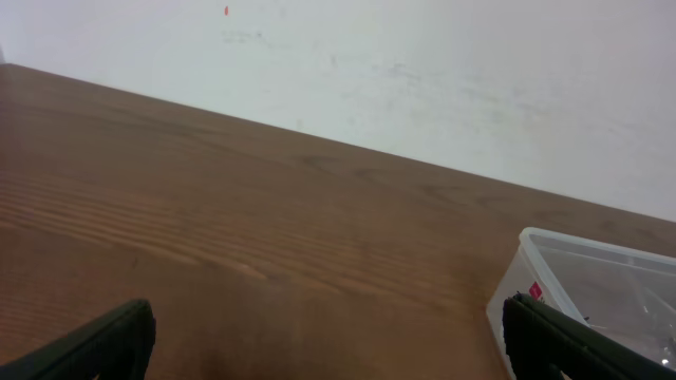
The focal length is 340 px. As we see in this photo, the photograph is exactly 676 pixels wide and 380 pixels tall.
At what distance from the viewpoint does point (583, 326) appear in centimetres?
7.2

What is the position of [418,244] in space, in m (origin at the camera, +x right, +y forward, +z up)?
(0.096, 0.417, -0.065)

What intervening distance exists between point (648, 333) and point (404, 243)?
287mm

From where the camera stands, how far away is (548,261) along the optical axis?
0.319 metres

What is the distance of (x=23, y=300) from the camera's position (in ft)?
0.803

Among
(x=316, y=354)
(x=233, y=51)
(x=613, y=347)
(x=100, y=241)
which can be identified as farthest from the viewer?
(x=233, y=51)

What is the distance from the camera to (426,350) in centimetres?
29.1

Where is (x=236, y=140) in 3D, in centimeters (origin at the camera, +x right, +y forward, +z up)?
(-15.9, 52.5, 7.6)

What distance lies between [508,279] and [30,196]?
1.512 ft

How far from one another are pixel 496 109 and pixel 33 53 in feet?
2.508

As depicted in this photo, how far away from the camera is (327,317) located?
0.972 feet

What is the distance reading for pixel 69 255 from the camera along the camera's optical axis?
285 mm

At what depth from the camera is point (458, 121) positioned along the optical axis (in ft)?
1.924

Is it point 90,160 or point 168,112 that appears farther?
point 168,112

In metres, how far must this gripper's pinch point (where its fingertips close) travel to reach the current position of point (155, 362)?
0.202

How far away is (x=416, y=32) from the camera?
0.512 m

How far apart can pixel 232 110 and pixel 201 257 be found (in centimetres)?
33.9

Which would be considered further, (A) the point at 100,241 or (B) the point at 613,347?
(A) the point at 100,241

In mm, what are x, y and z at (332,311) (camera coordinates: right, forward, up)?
(-7, 301, -107)

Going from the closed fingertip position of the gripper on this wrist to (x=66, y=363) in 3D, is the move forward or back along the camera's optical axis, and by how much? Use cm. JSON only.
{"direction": "back", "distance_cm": 3.0}

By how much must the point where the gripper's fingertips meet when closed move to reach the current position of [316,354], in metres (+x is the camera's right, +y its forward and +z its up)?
(-0.017, 0.169, -0.093)

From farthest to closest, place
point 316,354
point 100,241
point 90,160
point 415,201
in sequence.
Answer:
point 415,201 → point 90,160 → point 100,241 → point 316,354

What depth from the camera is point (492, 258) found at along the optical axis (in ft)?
1.407

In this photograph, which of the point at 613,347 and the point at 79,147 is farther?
the point at 79,147

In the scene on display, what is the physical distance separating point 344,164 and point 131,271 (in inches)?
13.28

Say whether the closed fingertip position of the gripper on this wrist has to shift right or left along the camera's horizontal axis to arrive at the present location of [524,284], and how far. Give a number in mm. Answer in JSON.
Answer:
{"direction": "right", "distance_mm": 154}

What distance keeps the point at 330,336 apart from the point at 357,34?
16.86 inches
